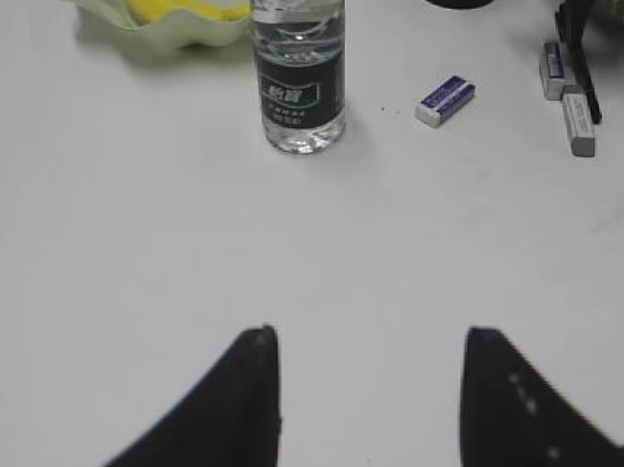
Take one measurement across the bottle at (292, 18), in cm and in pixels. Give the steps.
Physical size: about 5.4 cm
Edges: (252, 18), (344, 18)
Size in the image = 344 - 252 = 92 px
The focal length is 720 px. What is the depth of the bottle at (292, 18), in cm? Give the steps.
Depth = focal length * physical size / size in the image = 720 * 5.4 / 92 = 42.3 cm
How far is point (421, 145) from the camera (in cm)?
50.2
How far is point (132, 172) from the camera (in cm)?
47.8
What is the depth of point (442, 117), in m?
0.511
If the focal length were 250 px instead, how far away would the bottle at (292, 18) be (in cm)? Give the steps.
Depth = focal length * physical size / size in the image = 250 * 5.4 / 92 = 14.7 cm
